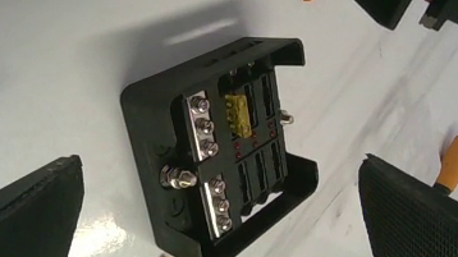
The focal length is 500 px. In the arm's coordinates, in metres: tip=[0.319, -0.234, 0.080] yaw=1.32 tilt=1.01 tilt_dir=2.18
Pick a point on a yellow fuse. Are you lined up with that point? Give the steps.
Yellow fuse: pixel (236, 102)
Where the gripper would land if it went straight down: (75, 125)
Error right in the image: about 0.061 m
Error up in the image: about 0.005 m
Image right, in the arm's axes = (cos(yaw), sin(yaw)) = (cos(1.32), sin(1.32)) = (0.248, 0.969)
Image up, in the arm's axes = (-sin(yaw), cos(yaw)) = (-0.969, 0.248)
Move = error right * image right + error up * image up = 0.061 * (0.248, 0.969) + 0.005 * (-0.969, 0.248) = (0.010, 0.060) m
New position = tip + move = (0.319, -0.234) + (0.010, 0.060) = (0.329, -0.174) m
Length of the move = sqrt(0.010^2 + 0.060^2) = 0.061 m
Lined up (within 0.02 m)? 0.061 >= 0.02, so no
